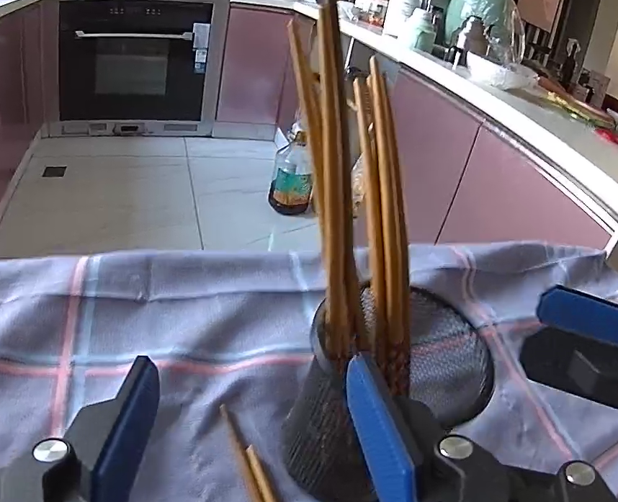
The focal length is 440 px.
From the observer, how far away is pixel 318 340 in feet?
0.597

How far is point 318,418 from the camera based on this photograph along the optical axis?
0.629 feet

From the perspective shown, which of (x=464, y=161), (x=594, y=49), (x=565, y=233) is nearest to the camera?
(x=565, y=233)

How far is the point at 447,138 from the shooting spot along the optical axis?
3.356ft

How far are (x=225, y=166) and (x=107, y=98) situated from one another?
715mm

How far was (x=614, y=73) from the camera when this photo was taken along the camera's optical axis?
3.493 metres

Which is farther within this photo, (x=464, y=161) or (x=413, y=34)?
(x=413, y=34)

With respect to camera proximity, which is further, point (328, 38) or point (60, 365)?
point (60, 365)

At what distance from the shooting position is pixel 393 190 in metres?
0.215

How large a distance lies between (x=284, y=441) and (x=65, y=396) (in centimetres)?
13.0

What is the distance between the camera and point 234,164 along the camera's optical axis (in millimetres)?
2094

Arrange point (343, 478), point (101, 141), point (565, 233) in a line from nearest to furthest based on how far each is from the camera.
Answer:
point (343, 478) → point (565, 233) → point (101, 141)

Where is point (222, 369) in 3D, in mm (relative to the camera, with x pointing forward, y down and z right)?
(267, 74, -53)

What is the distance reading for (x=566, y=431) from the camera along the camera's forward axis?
279 millimetres

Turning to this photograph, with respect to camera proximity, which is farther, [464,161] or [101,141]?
[101,141]

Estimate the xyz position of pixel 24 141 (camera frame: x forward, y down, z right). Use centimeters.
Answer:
(162.0, -49.1, -123.7)

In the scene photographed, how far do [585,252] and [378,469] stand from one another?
1.776 feet

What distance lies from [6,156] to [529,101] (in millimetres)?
1751

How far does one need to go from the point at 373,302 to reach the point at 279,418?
93mm

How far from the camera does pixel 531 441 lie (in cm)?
26.7

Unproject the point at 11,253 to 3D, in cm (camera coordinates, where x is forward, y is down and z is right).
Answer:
(125.9, 0.7, -99.9)

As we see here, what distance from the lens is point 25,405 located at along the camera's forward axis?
0.677 feet

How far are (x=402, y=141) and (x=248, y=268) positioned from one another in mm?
988
